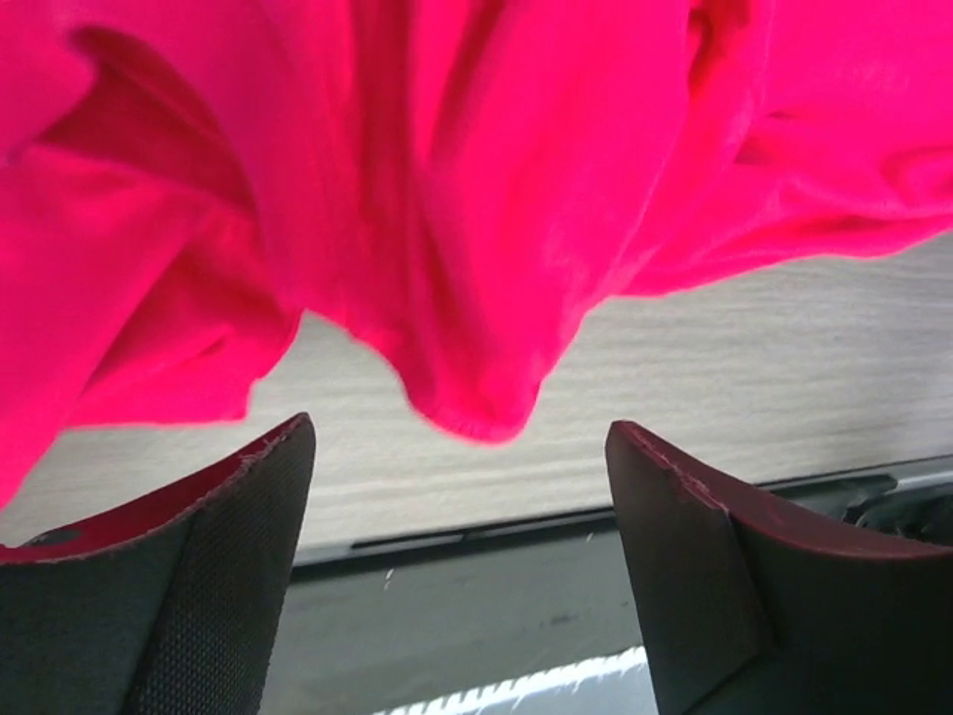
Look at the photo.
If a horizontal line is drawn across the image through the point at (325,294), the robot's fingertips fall below it.
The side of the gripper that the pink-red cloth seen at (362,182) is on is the left.
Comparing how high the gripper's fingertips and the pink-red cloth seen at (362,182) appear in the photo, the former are lower.
